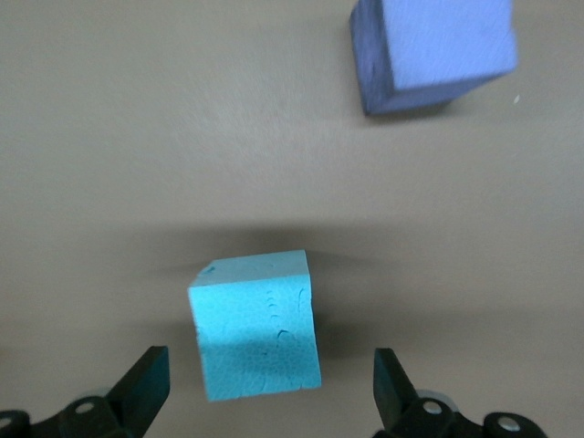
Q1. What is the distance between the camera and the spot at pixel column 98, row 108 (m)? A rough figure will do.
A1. 0.21 m

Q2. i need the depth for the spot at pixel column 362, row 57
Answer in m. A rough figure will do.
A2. 0.20 m

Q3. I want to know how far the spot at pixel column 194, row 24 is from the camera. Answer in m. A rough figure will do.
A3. 0.21 m

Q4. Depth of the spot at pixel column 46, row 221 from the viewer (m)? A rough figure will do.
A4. 0.22 m

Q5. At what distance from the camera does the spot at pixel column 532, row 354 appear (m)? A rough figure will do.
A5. 0.25 m

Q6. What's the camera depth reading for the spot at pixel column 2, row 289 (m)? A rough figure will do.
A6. 0.22 m

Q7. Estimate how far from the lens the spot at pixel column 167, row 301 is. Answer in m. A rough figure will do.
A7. 0.23 m

